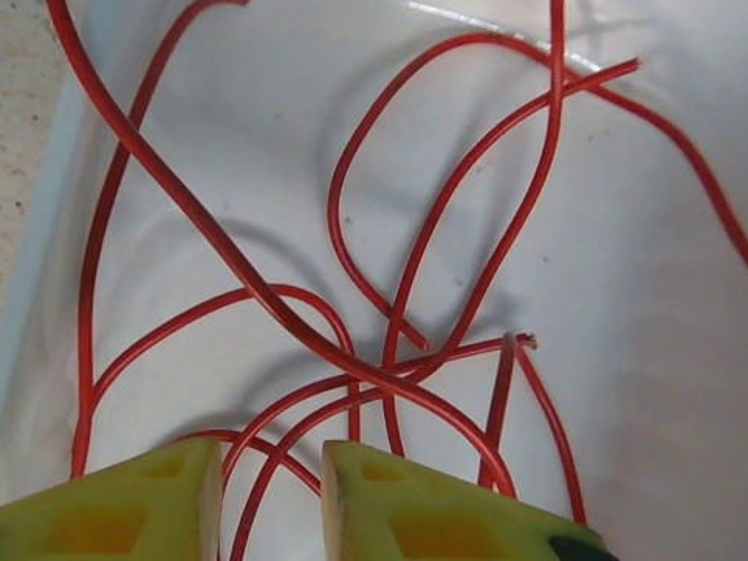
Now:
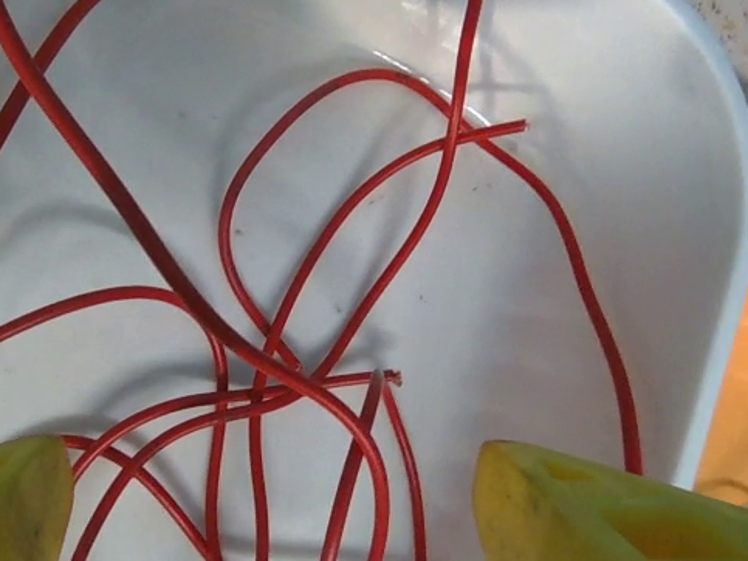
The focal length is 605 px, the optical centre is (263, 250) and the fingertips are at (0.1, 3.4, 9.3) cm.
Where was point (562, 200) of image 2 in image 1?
[693, 135]
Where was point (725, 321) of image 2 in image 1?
out of view
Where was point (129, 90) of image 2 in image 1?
[225, 105]
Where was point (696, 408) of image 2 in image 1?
out of view
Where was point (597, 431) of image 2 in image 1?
out of view
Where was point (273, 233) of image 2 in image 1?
[382, 216]
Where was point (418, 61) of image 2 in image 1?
[510, 18]
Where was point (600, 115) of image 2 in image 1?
[726, 36]
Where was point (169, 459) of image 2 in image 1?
[310, 444]
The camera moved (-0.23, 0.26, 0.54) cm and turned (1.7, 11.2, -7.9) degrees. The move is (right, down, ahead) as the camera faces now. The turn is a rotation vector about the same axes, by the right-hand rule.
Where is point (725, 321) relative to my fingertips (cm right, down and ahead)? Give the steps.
Same point in image 1: out of view, so can't triangulate
Depth by eye ≈ 12.9 cm
Right of the camera = (x − centre x) × depth ÷ focal length = (725 − 263) × 12.9 ÷ 605 = 9.9 cm
Down from the camera = (y − centre y) × depth ÷ focal length = (321 − 250) × 12.9 ÷ 605 = 1.5 cm
Offset = (right, down, depth) − fingertips = (9.9, 1.5, 12.9) − (0.1, 3.4, 9.3) = (9.8, -1.9, 3.6) cm
Between the fingers? no
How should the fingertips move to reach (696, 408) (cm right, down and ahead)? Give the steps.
Same point in image 1: out of view, so can't triangulate
Depth by eye ≈ 12.7 cm
Right of the camera = (x − centre x) × depth ÷ focal length = (696 − 263) × 12.7 ÷ 605 = 9.1 cm
Down from the camera = (y − centre y) × depth ÷ focal length = (408 − 250) × 12.7 ÷ 605 = 3.3 cm
Offset = (right, down, depth) − fingertips = (9.1, 3.3, 12.7) − (0.1, 3.4, 9.3) = (9.0, -0.1, 3.4) cm
Between the fingers? no
